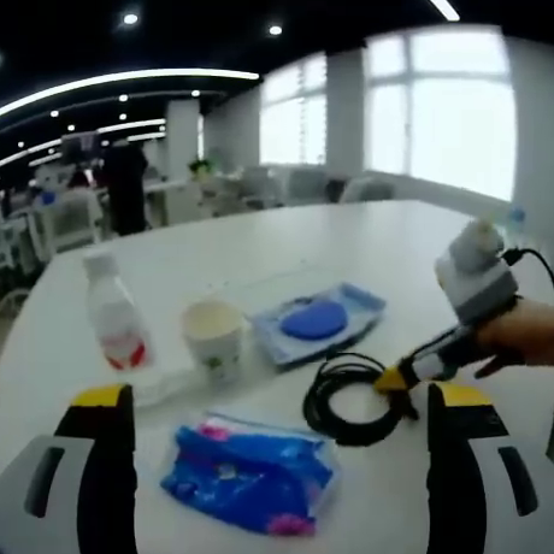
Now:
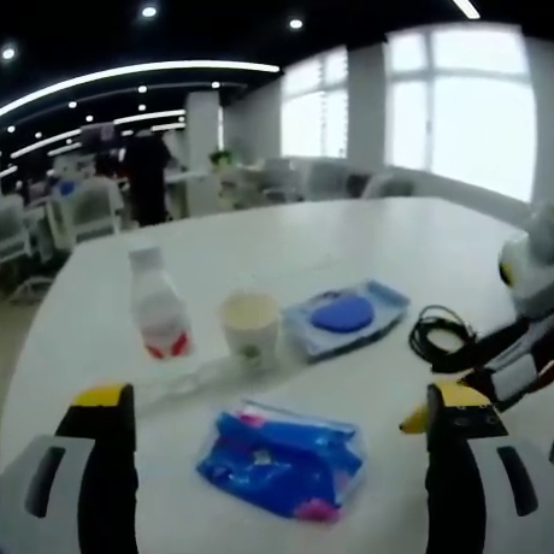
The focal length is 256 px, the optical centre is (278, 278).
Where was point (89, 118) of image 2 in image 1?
[71, 127]
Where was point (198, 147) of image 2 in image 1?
[177, 156]
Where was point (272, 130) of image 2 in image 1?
[252, 138]
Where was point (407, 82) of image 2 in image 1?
[386, 86]
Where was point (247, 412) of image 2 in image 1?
[210, 425]
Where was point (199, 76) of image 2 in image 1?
[179, 84]
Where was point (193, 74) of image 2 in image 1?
[173, 82]
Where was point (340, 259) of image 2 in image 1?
[314, 264]
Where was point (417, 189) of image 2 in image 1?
[396, 193]
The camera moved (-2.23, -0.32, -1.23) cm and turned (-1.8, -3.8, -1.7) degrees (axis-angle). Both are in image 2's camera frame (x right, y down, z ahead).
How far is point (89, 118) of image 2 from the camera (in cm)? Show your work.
Match in image 1: (71, 127)
Lens distortion: too large to triangulate
Estimated depth ≈ 382.7 cm
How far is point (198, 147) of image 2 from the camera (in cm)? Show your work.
Match in image 1: (177, 156)
Lens distortion: too large to triangulate
Estimated depth ≈ 474.1 cm
